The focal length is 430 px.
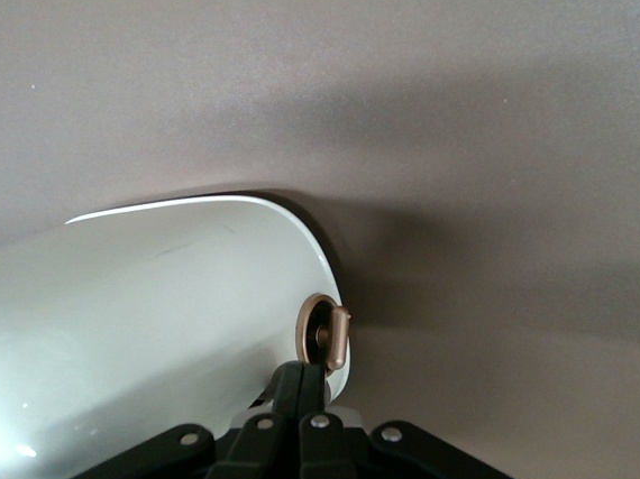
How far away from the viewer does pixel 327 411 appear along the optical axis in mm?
120

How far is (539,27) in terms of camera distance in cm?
16.0

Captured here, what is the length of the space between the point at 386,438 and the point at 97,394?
0.081 meters

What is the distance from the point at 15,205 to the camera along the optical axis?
362 mm

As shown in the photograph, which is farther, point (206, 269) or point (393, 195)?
point (393, 195)

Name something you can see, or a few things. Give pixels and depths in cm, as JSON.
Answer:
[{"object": "small round knob", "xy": [322, 332], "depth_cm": 20.3}]

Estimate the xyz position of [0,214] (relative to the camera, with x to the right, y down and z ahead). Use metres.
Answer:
(-0.272, -0.021, 0.376)

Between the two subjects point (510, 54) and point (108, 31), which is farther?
point (108, 31)

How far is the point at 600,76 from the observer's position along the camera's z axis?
15.7 centimetres

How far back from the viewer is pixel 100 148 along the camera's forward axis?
291 mm

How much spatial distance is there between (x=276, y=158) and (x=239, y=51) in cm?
5.7

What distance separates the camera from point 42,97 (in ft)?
0.984

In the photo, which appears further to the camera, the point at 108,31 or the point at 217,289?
the point at 108,31

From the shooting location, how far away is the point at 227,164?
24.8 cm

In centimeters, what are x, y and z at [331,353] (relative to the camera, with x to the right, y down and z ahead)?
(0.6, 5.3, 19.9)

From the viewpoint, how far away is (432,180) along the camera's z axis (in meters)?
0.199

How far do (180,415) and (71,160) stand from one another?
24.4 centimetres

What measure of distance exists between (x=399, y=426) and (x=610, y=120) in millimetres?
141
